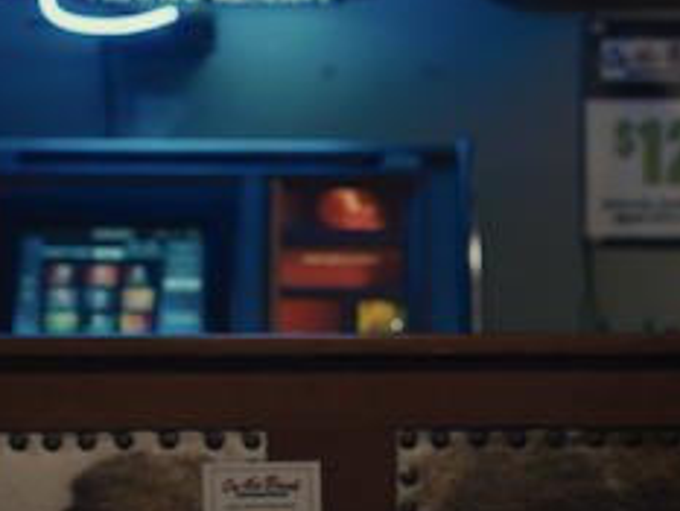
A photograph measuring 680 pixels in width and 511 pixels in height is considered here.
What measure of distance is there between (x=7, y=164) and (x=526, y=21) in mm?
1649

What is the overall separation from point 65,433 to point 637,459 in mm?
784

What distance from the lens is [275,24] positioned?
5.39 metres

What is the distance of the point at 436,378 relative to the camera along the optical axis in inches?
92.3

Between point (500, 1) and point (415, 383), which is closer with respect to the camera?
point (415, 383)

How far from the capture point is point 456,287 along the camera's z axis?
5.11 m

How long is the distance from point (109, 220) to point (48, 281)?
260mm

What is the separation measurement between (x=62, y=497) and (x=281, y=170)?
114 inches

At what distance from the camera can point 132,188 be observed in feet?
16.9

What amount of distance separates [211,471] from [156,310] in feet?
9.37

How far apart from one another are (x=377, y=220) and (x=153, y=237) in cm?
68

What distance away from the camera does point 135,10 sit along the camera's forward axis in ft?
17.4

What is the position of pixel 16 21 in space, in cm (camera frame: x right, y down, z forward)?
(-100, -72, 535)

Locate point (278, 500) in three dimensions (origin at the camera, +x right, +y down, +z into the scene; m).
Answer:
(-0.08, 0.33, 2.30)

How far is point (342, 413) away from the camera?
91.9 inches

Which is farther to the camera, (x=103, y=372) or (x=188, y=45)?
(x=188, y=45)

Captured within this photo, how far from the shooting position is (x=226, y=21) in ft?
17.7

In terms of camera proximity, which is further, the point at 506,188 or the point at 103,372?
the point at 506,188

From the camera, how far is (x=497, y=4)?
17.6 ft

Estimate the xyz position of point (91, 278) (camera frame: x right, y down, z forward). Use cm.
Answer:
(-74, 7, 514)

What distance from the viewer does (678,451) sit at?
235 cm
